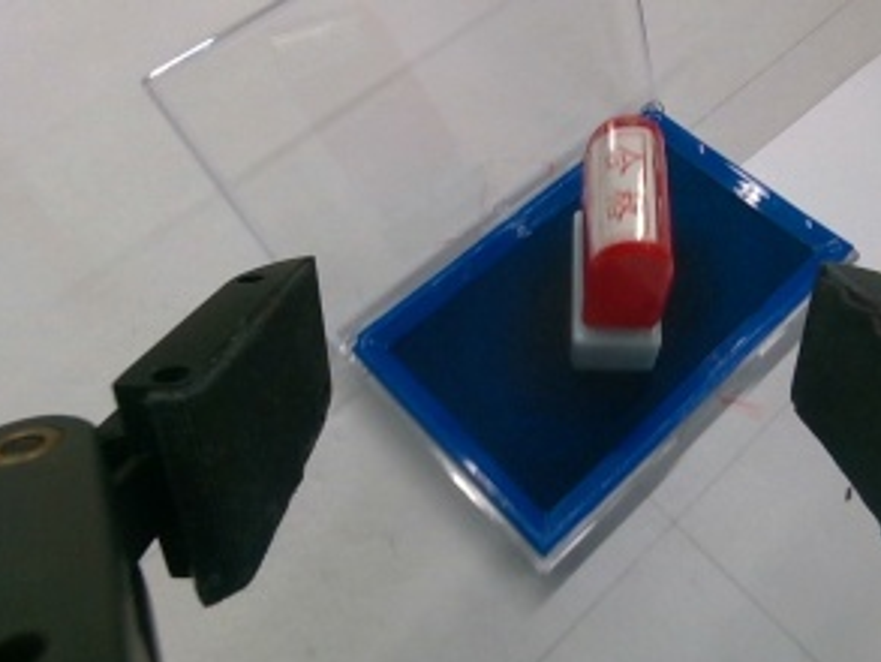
Across the image, toward the red cylindrical stamp, which way does the shallow blue ink pad case seen at (434,182) need to go? Left or right?

Right.

Suppose the fingers open to 4 centimeters. Is the red cylindrical stamp narrow enough to slip between them? Answer yes or no.

Yes.

Moving the red cylindrical stamp so it sits at the shallow blue ink pad case seen at (434,182): farther from the camera, or closer to the camera?

Farther.

